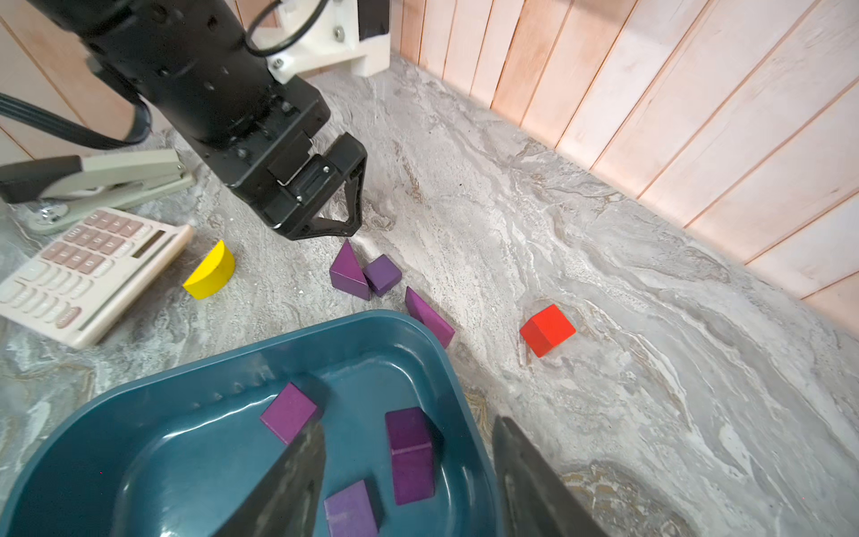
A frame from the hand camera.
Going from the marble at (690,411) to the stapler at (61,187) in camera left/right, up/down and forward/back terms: 60.9 cm to the left, 19.7 cm up and 3.4 cm forward.
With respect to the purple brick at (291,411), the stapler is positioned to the left in the frame.
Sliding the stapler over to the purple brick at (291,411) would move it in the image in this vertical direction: down.
